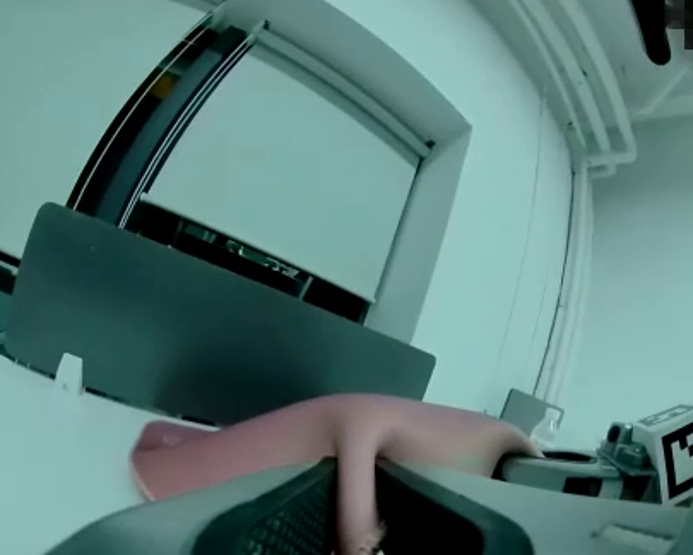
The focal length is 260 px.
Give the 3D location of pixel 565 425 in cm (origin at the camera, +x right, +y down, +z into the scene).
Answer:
(124.9, 76.1, 102.5)

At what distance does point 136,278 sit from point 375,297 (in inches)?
25.14

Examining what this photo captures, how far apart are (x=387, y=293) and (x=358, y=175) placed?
375mm

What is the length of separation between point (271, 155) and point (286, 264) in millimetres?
297

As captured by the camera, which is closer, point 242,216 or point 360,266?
point 242,216

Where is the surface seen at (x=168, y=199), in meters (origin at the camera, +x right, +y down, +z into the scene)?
(-0.409, -0.198, 0.541)

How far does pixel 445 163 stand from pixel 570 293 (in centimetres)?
107.4

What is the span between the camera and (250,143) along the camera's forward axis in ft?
2.11

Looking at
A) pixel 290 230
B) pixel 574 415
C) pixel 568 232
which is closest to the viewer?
pixel 290 230

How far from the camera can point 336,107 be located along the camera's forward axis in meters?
0.77

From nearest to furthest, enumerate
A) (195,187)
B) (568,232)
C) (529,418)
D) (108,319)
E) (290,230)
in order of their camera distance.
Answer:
(108,319) < (195,187) < (290,230) < (529,418) < (568,232)

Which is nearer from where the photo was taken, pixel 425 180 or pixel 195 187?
pixel 195 187

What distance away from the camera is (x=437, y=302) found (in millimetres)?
674

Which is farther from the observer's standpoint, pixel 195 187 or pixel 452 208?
pixel 452 208

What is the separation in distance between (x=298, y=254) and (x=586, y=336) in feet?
5.46

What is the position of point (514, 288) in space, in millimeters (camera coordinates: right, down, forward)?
(663, 21, 927)

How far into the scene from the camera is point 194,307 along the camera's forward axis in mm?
341

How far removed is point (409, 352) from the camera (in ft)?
1.71

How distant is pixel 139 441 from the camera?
0.23m

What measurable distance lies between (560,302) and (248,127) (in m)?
1.64

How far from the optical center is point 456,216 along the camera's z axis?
28.53 inches

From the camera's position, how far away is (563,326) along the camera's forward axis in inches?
44.90

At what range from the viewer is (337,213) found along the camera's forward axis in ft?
2.49
